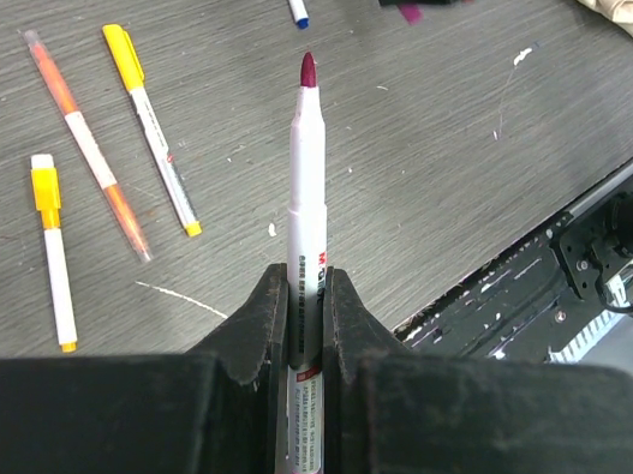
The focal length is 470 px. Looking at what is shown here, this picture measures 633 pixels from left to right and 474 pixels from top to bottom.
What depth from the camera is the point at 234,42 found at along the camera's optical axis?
0.329 meters

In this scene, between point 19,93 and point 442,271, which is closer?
point 19,93

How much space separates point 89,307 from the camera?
0.283m

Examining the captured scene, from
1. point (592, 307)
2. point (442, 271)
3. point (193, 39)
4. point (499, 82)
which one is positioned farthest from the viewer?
point (592, 307)

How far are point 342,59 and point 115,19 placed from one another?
0.544 ft

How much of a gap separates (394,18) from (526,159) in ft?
0.599

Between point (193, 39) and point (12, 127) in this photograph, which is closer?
point (12, 127)

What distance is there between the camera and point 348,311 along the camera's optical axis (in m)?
0.105

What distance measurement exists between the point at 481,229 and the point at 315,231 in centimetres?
33.6

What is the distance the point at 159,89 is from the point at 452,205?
0.252 m

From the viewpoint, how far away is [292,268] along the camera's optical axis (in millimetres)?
121

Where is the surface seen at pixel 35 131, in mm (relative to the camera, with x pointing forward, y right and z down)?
(274, -167, -63)

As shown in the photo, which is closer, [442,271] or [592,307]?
[442,271]

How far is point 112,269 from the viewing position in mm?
289

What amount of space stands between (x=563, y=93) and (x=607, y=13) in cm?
9.6

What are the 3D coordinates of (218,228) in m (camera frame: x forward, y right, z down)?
(0.318, -0.067, -0.006)

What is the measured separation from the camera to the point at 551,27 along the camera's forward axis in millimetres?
471

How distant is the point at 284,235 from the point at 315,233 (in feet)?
0.734

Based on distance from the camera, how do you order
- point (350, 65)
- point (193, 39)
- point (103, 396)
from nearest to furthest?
1. point (103, 396)
2. point (193, 39)
3. point (350, 65)

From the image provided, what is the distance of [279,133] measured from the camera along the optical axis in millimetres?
340

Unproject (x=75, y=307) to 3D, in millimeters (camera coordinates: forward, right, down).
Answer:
(279, -145, 42)

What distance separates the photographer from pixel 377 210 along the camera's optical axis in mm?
373

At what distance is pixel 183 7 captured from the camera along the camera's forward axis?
31.4cm
